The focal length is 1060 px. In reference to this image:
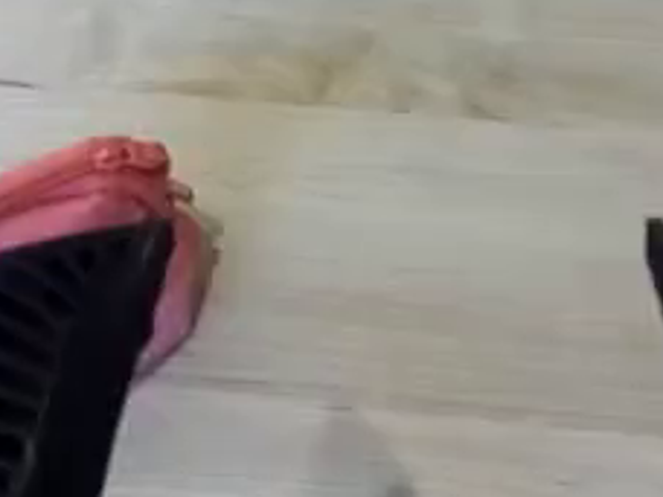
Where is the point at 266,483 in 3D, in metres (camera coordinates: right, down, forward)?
(-0.024, 0.089, 0.416)

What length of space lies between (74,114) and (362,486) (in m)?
0.218

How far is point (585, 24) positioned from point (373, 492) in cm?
24.0

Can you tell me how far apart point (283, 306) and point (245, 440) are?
57 mm

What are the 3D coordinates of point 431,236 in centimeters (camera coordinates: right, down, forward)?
(4.3, -0.5, 45.5)

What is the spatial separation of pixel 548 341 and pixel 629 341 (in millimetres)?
33

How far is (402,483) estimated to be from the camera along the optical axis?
0.412 metres

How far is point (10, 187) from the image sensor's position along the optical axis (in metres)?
0.391

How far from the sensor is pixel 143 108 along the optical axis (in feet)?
1.628

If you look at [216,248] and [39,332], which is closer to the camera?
[39,332]

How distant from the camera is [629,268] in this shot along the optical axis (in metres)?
0.440

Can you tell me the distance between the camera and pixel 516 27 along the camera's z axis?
1.636ft

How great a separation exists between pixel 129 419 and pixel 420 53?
0.210 meters

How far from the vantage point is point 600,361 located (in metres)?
0.425

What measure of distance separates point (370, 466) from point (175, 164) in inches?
6.38

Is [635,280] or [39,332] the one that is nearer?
[39,332]

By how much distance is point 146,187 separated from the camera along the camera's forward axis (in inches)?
15.94

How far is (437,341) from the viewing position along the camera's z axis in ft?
1.427

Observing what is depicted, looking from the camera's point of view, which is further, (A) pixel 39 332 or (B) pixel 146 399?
(B) pixel 146 399

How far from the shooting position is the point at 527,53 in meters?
0.491

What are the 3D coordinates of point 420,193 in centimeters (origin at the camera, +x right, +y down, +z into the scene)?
(3.9, -2.4, 46.5)
